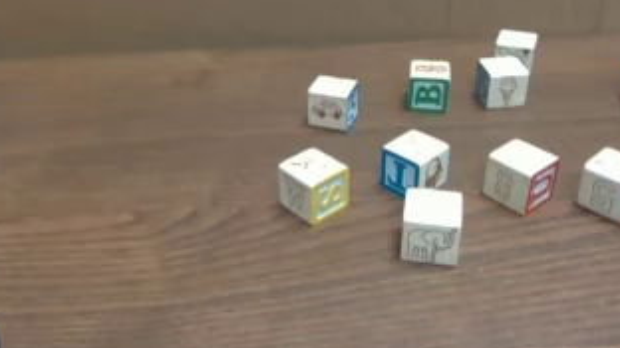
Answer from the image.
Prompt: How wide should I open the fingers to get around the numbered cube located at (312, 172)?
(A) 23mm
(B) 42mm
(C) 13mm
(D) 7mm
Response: (B)

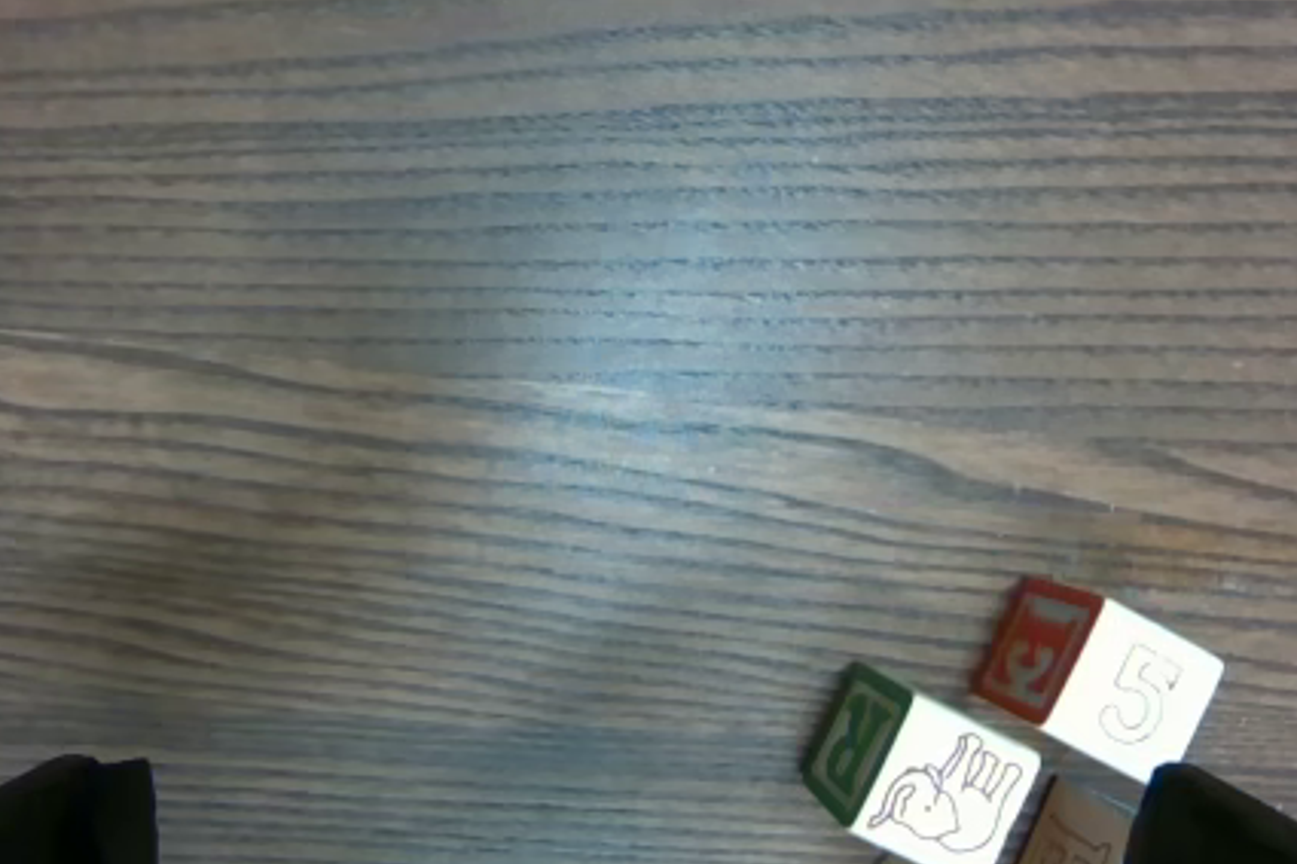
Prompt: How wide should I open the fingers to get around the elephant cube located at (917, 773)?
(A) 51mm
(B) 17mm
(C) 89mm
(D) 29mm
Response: (D)

